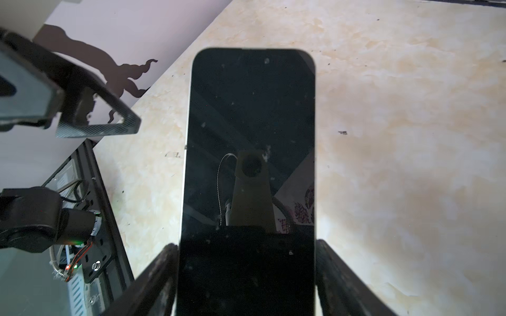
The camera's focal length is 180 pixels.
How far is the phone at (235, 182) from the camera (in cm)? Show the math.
Real span ≈ 6.6 cm
Endpoints: (183, 181), (314, 184)
Span in the image = √((314 − 183)² + (184 − 181)²) = 131 px
Distance = focal length × real span / span in the image = 180 × 6.6 / 131 = 9.1 cm
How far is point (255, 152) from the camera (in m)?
0.09
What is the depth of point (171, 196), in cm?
35.4
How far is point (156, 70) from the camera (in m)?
0.61
